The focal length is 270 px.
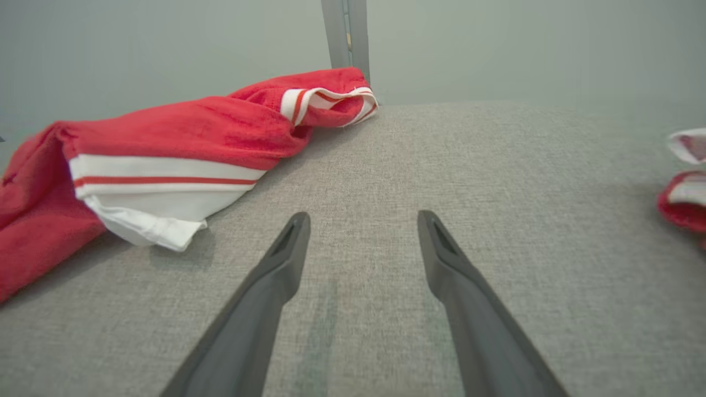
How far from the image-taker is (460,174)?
0.605 ft

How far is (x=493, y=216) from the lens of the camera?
0.155m

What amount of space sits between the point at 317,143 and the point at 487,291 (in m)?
0.188

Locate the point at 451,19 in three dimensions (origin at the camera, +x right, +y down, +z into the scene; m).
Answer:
(0.173, -0.312, 0.467)

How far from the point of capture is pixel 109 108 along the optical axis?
0.627 m

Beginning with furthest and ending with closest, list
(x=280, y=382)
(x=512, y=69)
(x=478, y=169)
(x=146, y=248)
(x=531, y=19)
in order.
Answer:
(x=512, y=69) → (x=531, y=19) → (x=478, y=169) → (x=146, y=248) → (x=280, y=382)

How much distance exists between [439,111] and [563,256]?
17.7 centimetres

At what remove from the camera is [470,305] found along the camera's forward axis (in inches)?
2.79

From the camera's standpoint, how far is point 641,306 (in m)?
0.113

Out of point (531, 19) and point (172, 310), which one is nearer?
point (172, 310)

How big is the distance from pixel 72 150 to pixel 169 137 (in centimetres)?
4.1

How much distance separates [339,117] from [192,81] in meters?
0.516

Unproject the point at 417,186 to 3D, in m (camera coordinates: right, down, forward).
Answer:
(0.043, -0.008, 0.179)

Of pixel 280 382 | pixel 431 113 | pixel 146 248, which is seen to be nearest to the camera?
pixel 280 382

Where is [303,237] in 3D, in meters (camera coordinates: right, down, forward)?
(-0.017, 0.014, 0.096)

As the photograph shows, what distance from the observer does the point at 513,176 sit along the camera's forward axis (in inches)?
7.05

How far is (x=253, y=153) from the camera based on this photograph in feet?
0.588

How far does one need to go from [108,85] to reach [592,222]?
856 millimetres

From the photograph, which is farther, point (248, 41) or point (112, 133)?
point (248, 41)

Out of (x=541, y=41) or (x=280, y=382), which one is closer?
(x=280, y=382)

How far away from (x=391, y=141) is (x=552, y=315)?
15.7 centimetres

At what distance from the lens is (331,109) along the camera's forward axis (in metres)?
0.214

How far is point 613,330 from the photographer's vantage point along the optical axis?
0.108 meters
